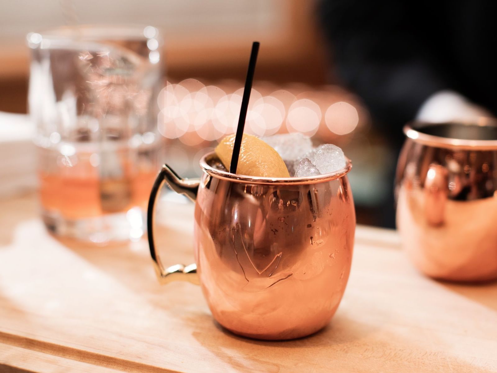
the copper mug seen at (265, 248) depth from viewpoint: 41.4 centimetres
closer one (pixel (33, 41), the lemon wedge): the lemon wedge
straight-line distance the black drinking straw seen at (244, 108) to the lemon wedge seen at (253, 157): 2.8 centimetres
more distant: pixel (136, 64) or pixel (295, 263): pixel (136, 64)
the copper mug seen at (265, 248) / pixel (136, 64) distance: 24.1 centimetres
the black drinking straw camera range: 42.2 centimetres
pixel (325, 250) z distance from camera: 42.3 centimetres
